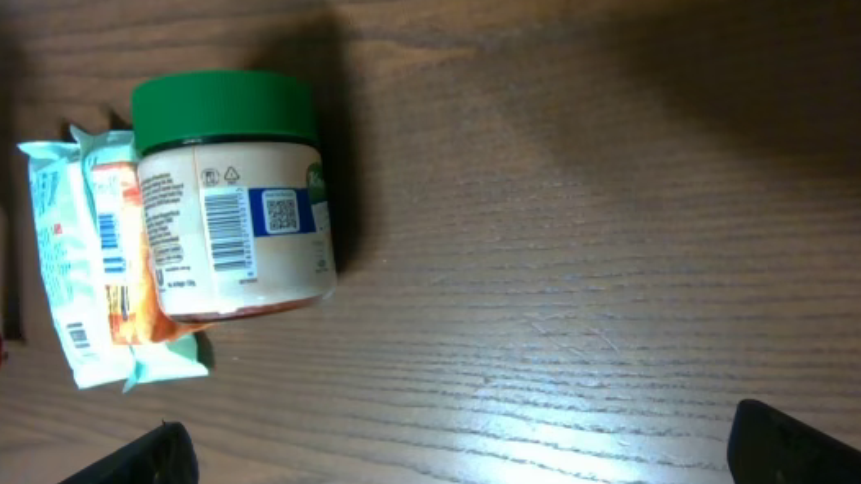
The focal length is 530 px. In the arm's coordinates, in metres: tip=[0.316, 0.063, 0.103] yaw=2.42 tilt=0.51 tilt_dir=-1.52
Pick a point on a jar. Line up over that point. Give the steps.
Jar: at (229, 169)
Spot straight below the gripper: (560, 337)
Gap right in the picture ≈ -0.102 m
Gap up in the picture ≈ 0.060 m
Picture right, in the arm's axes = (cos(yaw), sin(yaw)) = (cos(2.42), sin(2.42)) = (-0.751, 0.661)
Picture up, in the arm's axes = (-sin(yaw), cos(yaw)) = (-0.661, -0.751)
Move = gap right × picture right + gap up × picture up = -0.102 × (-0.751, 0.661) + 0.060 × (-0.661, -0.751) = (0.037, -0.112) m
New position = tip + move = (0.316, 0.063) + (0.037, -0.112) = (0.353, -0.049) m
Distance to move = √(0.037² + (-0.112)²) = 0.118 m
Lined up before the move (within 0.02 m)? 0.118 ≥ 0.02, so no
